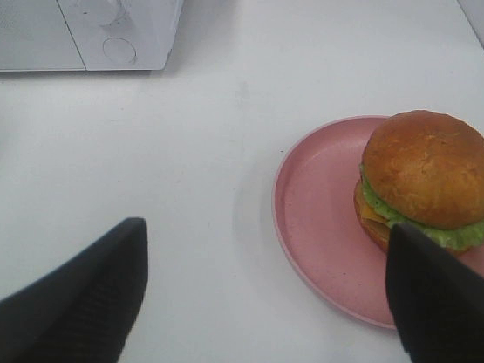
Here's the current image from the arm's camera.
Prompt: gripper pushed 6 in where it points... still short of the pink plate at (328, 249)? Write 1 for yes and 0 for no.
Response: 1

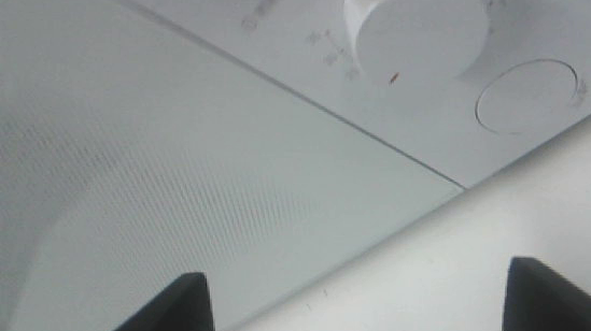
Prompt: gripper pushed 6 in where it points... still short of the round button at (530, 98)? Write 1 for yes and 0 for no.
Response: 0

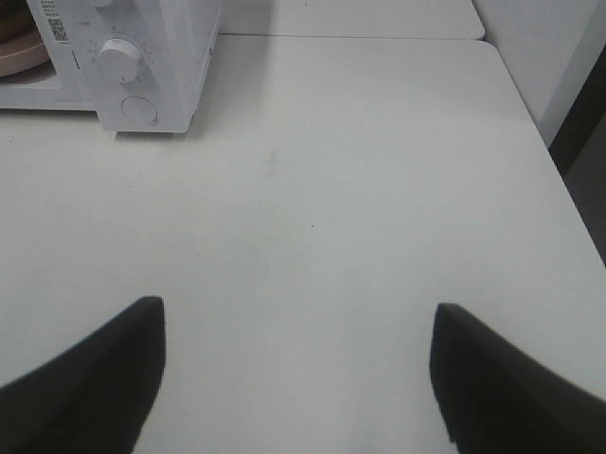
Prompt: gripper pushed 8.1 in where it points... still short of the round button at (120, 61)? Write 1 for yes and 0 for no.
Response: 1

